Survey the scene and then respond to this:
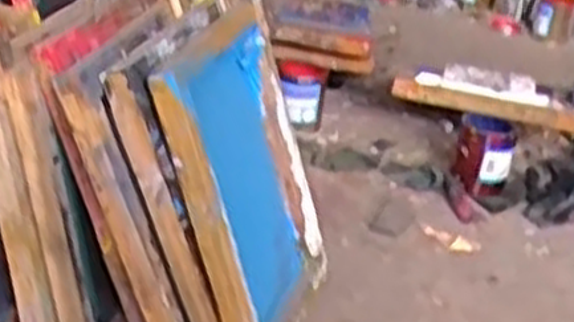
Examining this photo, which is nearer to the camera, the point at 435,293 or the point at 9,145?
the point at 9,145

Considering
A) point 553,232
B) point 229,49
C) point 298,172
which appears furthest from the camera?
point 553,232

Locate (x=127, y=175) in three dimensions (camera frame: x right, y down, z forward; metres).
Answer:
(-0.182, 0.017, 1.146)

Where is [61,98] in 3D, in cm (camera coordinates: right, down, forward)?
(-24.8, -6.9, 110.1)

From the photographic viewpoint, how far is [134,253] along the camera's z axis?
1186 millimetres

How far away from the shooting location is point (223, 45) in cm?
130.7

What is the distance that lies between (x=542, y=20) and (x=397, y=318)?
1.418m

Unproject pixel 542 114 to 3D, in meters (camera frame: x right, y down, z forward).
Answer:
(0.448, -0.081, 1.790)

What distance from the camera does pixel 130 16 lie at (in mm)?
1315

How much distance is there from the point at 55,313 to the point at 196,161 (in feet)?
0.890

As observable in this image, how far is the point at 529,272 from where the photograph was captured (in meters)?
1.634

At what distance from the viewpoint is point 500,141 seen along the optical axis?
5.884 feet

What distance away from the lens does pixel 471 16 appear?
2.762m

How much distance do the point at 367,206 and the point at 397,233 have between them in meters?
0.123

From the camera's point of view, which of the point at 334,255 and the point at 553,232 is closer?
the point at 334,255

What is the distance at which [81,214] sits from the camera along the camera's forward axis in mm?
1185

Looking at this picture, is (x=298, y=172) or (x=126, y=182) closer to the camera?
(x=126, y=182)

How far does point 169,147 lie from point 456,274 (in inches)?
24.69

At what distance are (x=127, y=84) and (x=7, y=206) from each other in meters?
0.221

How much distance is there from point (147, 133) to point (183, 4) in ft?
0.983

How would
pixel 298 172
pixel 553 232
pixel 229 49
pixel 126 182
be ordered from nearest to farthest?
1. pixel 126 182
2. pixel 229 49
3. pixel 298 172
4. pixel 553 232

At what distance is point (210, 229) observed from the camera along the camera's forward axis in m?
1.156

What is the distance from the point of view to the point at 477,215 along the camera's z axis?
1774mm
